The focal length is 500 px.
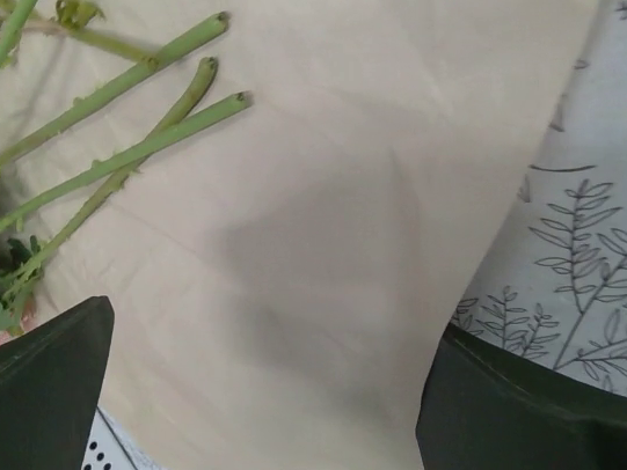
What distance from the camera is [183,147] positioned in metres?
0.173

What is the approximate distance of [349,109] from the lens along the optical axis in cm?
12.6

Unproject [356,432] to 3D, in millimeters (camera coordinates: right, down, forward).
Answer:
(16, 75, 190)

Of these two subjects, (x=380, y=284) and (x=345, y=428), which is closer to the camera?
(x=380, y=284)

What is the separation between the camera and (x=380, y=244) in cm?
13.8

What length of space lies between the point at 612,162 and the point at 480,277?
1.64 inches

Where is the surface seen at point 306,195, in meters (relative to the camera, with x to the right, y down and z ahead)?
(-0.002, -0.012, 0.148)

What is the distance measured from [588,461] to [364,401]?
116 millimetres

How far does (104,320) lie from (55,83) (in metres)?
0.128

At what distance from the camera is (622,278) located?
0.110 m

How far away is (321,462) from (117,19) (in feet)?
0.640

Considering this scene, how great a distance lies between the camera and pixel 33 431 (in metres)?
0.090

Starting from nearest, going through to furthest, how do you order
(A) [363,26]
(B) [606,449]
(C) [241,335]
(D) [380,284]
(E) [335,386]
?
(B) [606,449] < (A) [363,26] < (D) [380,284] < (E) [335,386] < (C) [241,335]

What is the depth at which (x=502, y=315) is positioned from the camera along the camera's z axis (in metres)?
0.133

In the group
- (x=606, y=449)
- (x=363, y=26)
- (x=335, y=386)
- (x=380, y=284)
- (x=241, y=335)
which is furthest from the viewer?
(x=241, y=335)

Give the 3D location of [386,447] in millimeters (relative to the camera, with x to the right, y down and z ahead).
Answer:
(26, 78, 183)

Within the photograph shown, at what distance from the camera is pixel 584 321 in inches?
4.72

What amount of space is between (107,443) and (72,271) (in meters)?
0.264

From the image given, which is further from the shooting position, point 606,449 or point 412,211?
point 412,211

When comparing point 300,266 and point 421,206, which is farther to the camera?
point 300,266

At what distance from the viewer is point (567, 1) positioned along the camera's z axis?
0.092m

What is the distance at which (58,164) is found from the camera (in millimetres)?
246

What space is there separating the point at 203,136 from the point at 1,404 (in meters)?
0.106
